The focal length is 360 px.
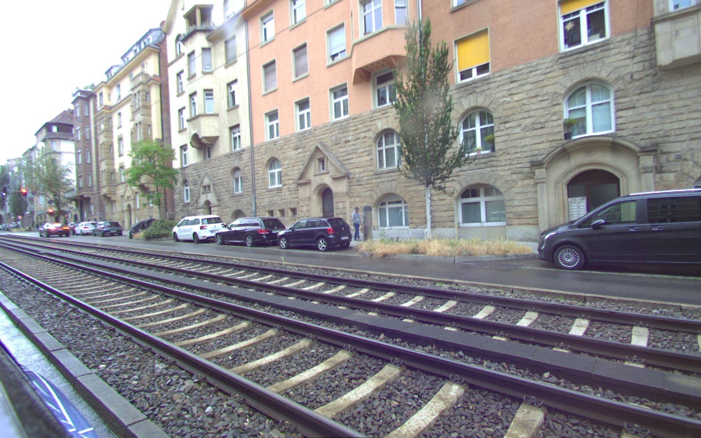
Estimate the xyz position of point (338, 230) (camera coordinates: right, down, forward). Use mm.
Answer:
(-282, 546, 15587)

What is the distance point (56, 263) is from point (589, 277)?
58.4 feet

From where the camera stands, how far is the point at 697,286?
7.31m

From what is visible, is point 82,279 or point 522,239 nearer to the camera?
point 82,279

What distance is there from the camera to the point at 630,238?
8510mm

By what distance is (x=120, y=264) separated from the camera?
44.2 ft

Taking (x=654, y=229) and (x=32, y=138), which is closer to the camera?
(x=654, y=229)

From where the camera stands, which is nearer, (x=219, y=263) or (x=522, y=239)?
(x=219, y=263)

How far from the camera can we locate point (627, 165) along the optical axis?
12.3 metres

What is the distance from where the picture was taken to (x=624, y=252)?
8.65 meters

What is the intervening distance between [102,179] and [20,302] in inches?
1837

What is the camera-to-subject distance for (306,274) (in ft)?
30.2

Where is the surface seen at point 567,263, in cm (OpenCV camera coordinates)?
(575, 115, 942)

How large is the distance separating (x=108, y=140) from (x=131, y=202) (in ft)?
31.8

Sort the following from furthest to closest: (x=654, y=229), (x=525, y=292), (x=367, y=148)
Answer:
(x=367, y=148), (x=525, y=292), (x=654, y=229)

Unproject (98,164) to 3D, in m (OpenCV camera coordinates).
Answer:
(-33.94, -7.12, 50.09)

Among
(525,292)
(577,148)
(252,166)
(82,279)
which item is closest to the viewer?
(82,279)

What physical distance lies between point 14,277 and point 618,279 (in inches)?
634

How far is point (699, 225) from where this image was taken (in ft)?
25.5

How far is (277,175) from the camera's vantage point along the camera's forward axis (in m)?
25.1

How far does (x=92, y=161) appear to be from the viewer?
167 ft

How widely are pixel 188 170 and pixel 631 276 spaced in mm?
32257

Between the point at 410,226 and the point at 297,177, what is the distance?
8443mm
